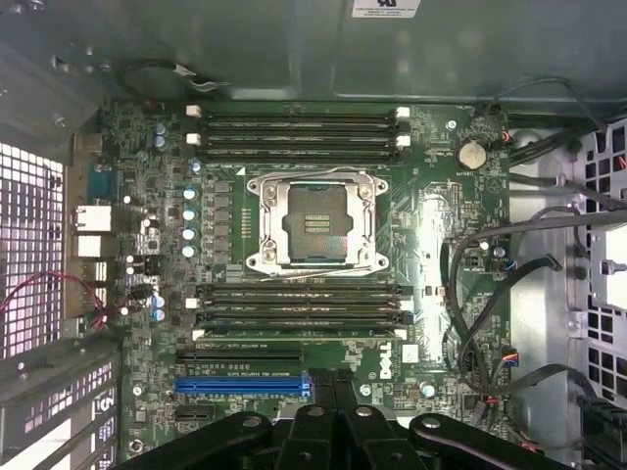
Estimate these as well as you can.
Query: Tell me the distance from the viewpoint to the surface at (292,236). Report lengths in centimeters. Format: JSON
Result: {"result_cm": 28}
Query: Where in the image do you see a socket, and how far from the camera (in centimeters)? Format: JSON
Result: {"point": [312, 223], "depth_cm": 28}
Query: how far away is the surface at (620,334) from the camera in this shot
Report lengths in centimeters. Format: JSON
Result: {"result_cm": 26}
